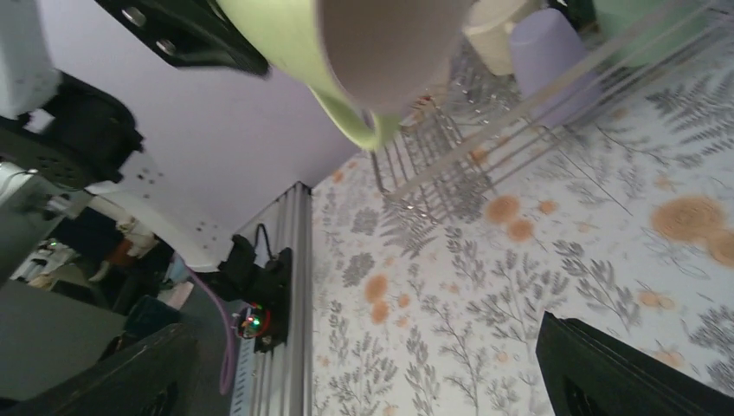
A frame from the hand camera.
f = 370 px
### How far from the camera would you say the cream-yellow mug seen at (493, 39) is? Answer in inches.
19.3 inches

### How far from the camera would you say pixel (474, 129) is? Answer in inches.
22.2 inches

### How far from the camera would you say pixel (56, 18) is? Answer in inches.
24.1 inches

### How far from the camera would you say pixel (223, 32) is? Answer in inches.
5.8 inches

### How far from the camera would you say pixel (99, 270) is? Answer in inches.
112.6 inches

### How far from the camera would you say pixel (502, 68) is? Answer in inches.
20.9 inches

